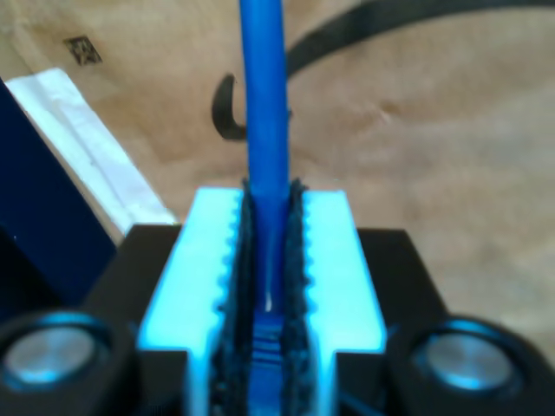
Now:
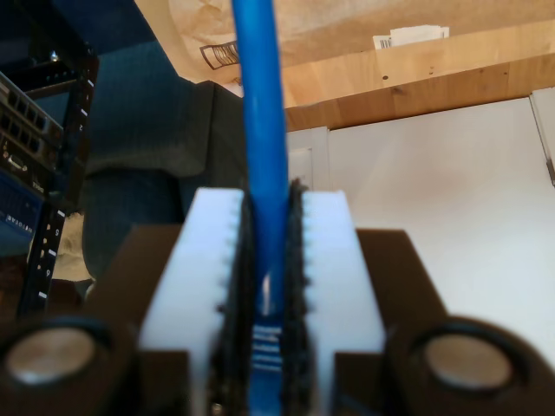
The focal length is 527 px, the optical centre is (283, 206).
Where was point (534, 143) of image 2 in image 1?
out of view
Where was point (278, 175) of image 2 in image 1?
moved
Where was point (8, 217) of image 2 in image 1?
out of view
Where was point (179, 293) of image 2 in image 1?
moved
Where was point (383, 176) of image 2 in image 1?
out of view
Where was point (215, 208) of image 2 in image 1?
moved
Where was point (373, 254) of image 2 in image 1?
on the gripper
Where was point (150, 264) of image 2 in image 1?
on the gripper
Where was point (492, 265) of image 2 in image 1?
out of view
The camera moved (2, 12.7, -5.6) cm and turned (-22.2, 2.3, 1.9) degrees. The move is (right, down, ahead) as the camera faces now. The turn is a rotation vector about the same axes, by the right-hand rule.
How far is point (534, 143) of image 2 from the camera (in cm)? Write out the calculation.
Same point in image 1: out of view, so can't triangulate
Depth by eye ≈ 207.4 cm
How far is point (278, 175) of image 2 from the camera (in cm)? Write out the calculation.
Same point in image 1: it moved, so can't triangulate
Depth by eye ≈ 10.6 cm
